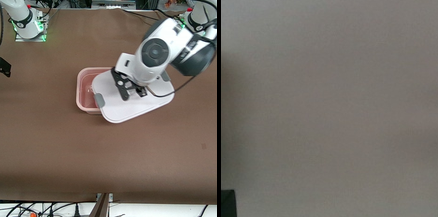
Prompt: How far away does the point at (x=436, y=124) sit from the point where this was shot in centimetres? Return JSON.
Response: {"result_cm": 55.0}

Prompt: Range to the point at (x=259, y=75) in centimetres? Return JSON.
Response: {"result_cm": 56.3}

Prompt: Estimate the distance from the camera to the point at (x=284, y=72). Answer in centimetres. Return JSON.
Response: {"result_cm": 55.7}

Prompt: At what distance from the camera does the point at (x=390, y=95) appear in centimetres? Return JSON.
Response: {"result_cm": 54.6}

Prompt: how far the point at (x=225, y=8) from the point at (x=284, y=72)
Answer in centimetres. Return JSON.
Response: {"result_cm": 12.7}

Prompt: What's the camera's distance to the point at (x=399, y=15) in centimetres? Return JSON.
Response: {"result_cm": 51.2}

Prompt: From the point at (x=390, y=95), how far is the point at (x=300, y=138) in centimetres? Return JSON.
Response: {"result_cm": 15.6}

